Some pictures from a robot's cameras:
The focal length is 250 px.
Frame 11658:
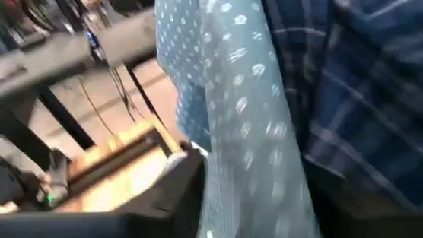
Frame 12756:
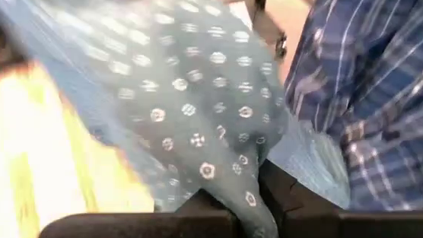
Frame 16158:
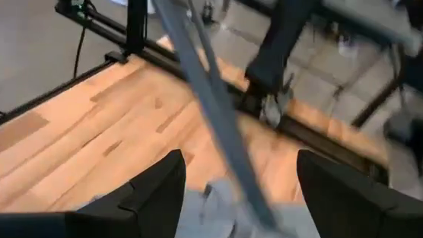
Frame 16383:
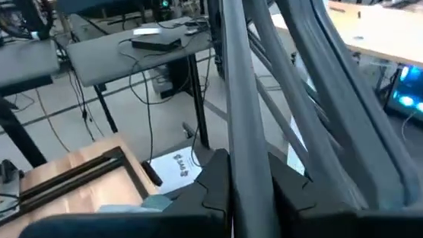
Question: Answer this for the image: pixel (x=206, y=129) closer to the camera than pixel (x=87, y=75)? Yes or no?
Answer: no

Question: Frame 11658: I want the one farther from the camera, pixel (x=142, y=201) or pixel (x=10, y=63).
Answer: pixel (x=10, y=63)

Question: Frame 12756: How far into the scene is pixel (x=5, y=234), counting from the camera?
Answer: 0.367 m

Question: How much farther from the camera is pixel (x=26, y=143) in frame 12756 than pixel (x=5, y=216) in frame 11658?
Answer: 0.390 m

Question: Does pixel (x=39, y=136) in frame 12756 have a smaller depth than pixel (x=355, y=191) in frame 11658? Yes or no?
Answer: no

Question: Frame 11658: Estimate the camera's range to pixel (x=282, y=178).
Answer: 0.072 m

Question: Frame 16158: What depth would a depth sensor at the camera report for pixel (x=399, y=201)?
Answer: 0.062 m

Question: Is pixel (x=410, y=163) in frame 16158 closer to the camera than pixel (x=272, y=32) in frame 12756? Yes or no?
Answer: no

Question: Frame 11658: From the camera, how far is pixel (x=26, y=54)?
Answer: 1.151 m

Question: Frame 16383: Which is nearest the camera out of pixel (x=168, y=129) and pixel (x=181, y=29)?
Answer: pixel (x=181, y=29)

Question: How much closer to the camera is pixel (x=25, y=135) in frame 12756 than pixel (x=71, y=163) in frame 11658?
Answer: 0.382 m

